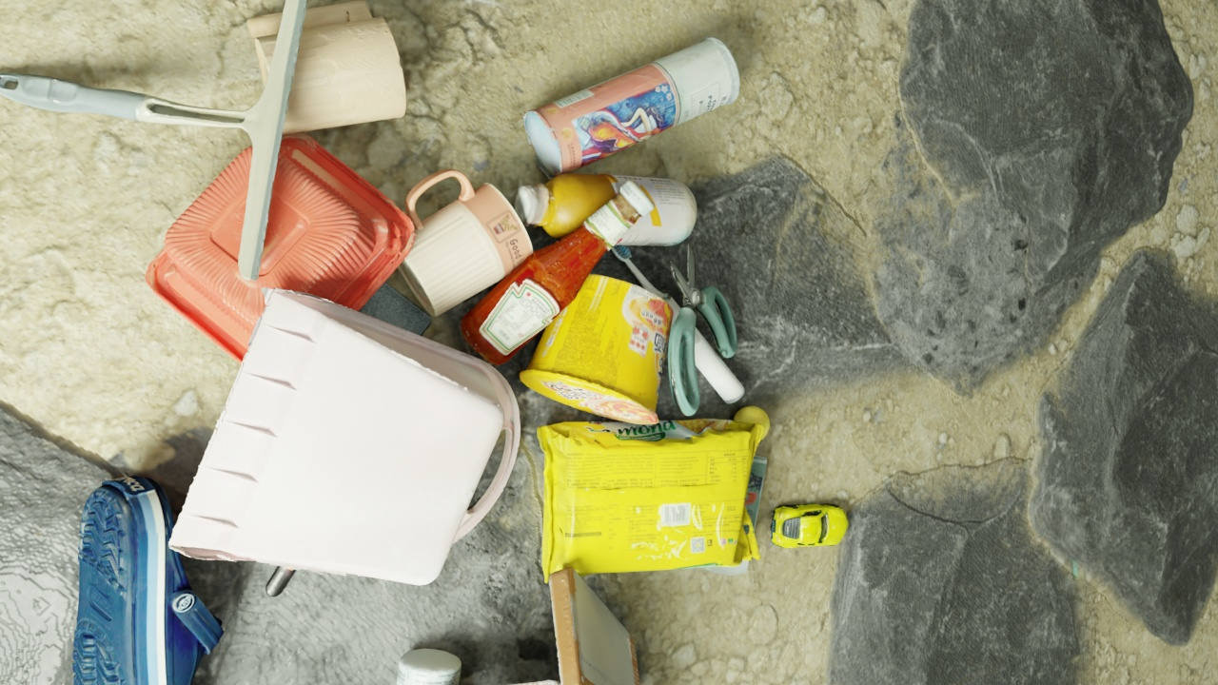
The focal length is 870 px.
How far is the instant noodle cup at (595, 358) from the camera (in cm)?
83.7
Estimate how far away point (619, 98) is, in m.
0.83
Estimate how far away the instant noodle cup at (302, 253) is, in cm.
71.2
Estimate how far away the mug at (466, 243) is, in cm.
78.9
